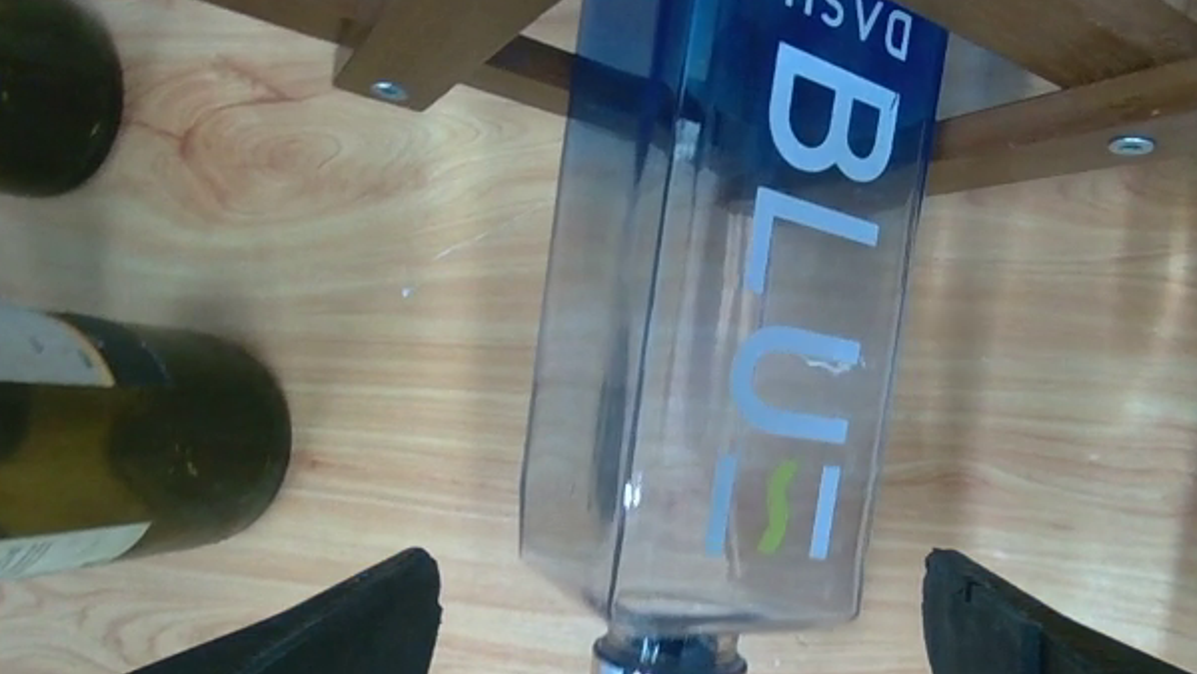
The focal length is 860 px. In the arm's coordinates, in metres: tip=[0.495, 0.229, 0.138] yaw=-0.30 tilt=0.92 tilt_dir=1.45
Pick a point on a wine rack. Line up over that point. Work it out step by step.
Wine rack: pixel (1176, 133)
Going straight down, the gripper lands at: (690, 569)
Offset right in the picture ~ 0.084 m
Offset up in the picture ~ 0.075 m
Picture right, in the arm's axes = (cos(yaw), sin(yaw)) = (cos(-0.30), sin(-0.30)) = (0.955, -0.296)
Picture up, in the arm's axes = (-sin(yaw), cos(yaw)) = (0.296, 0.955)
Move = offset right * picture right + offset up * picture up = 0.084 * (0.955, -0.296) + 0.075 * (0.296, 0.955) = (0.102, 0.047) m
New position = tip + move = (0.495, 0.229) + (0.102, 0.047) = (0.597, 0.276) m
Distance to move = sqrt(0.102**2 + 0.047**2) = 0.112 m
Lined up to begin with (within 0.02 m)? 0.112 >= 0.02, so no
